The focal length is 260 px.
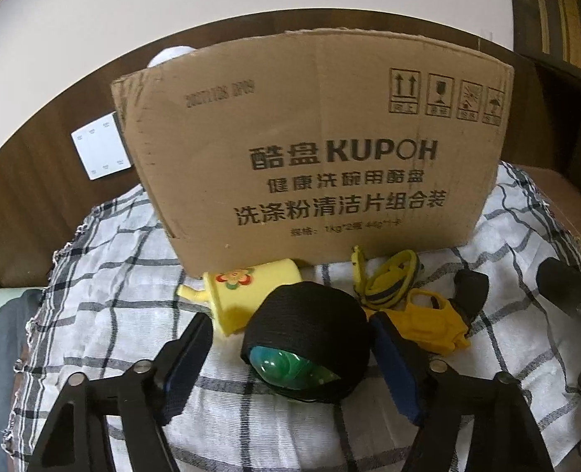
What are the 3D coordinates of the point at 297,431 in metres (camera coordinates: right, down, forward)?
(0.004, 0.102, 0.105)

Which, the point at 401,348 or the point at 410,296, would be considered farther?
the point at 410,296

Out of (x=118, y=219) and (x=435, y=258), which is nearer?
(x=435, y=258)

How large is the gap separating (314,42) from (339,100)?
0.031 metres

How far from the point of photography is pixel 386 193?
144 millimetres

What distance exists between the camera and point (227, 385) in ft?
0.416

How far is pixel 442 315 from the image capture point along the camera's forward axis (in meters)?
0.131

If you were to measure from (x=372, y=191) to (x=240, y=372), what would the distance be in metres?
0.131

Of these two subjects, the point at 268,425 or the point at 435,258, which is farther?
the point at 435,258

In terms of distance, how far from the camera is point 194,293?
0.465 feet

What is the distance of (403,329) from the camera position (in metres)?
0.132

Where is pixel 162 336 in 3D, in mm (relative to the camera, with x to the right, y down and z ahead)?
(-89, 69, 151)

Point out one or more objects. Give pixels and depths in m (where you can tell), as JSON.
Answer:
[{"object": "ball", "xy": [286, 369], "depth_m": 0.090}, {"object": "cardboard box", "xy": [313, 143], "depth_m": 0.122}, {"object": "checked cloth", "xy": [135, 282], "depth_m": 0.185}, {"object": "yellow toy cup", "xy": [247, 296], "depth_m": 0.138}, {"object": "striped yellow-and-black band", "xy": [391, 280]}, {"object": "yellow toy gun", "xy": [429, 321], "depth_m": 0.131}]

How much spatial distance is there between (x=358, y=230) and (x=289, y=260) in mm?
49

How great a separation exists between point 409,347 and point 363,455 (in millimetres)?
73

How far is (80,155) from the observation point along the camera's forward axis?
0.901 ft

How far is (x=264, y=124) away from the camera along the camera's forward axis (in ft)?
0.373

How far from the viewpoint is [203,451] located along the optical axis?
96 mm
